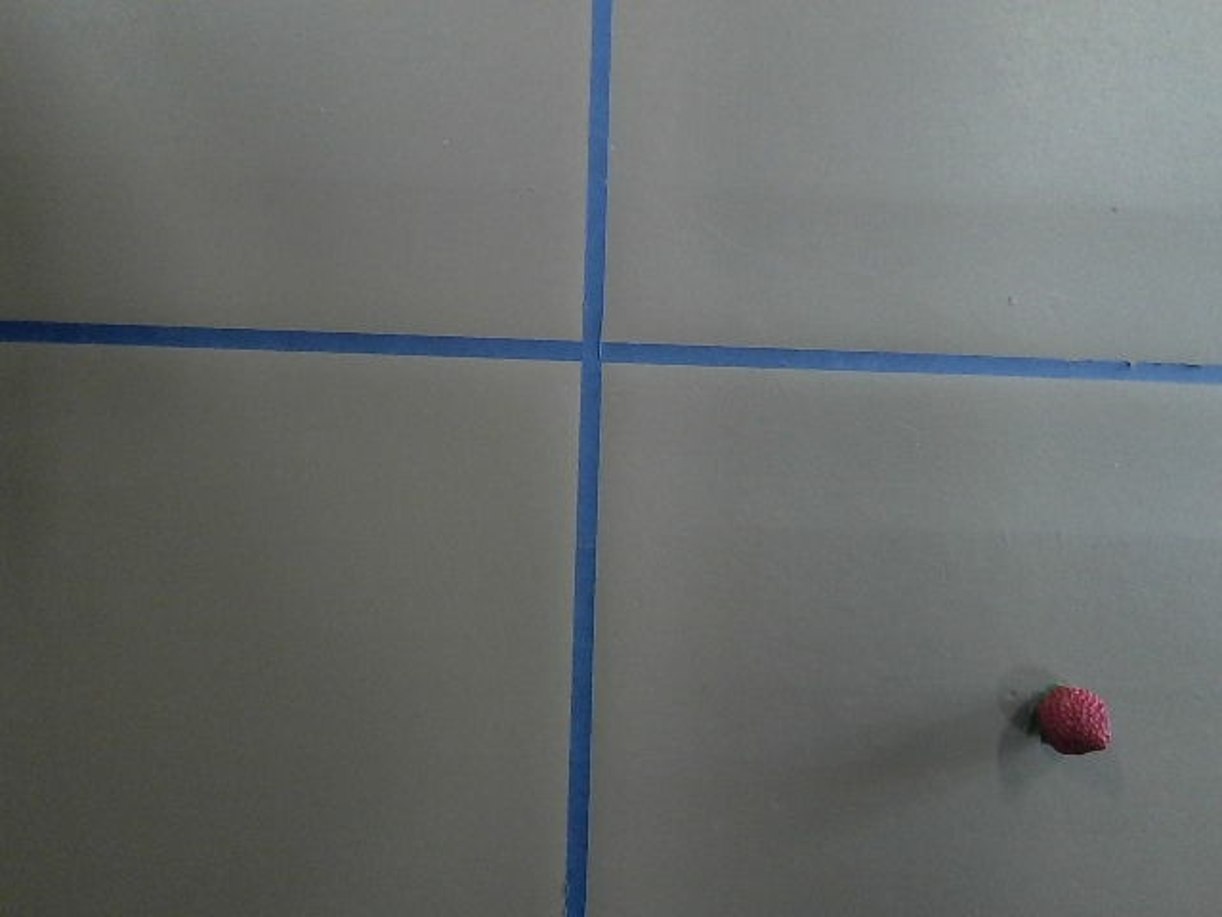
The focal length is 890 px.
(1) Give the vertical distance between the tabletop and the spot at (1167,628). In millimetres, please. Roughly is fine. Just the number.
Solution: 0
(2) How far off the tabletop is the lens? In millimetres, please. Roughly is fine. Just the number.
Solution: 426
